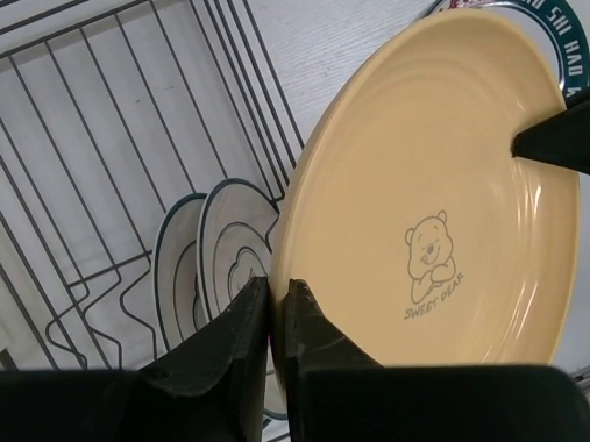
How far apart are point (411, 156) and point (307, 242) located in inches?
2.57

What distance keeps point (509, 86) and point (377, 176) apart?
0.276 feet

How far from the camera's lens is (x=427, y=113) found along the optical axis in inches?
7.47

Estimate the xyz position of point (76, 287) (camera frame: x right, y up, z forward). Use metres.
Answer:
(-0.193, -0.059, 0.398)

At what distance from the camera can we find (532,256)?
0.243 metres

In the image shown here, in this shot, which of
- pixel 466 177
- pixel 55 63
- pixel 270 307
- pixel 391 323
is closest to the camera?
pixel 270 307

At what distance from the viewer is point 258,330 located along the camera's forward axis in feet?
0.368

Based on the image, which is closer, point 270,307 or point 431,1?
point 270,307

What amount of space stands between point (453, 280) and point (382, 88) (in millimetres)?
102

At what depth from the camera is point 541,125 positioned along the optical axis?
0.725ft

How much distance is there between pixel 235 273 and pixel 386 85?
0.196 metres

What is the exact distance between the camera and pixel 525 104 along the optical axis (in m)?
0.218

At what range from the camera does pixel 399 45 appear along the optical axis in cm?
15.6

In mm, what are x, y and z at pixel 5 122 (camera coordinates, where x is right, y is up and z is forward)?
(-247, 84, 387)

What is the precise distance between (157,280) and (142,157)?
171 millimetres

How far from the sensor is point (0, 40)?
1.242 ft

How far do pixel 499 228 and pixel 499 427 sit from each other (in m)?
0.225

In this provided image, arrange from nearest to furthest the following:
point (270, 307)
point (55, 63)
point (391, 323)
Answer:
point (270, 307)
point (391, 323)
point (55, 63)

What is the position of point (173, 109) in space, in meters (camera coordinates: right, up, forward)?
(-0.106, 0.097, 0.402)

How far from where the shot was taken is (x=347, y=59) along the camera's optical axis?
414mm

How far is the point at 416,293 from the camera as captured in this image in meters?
0.204

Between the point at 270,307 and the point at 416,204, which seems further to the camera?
the point at 416,204

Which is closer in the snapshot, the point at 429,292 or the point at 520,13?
the point at 429,292
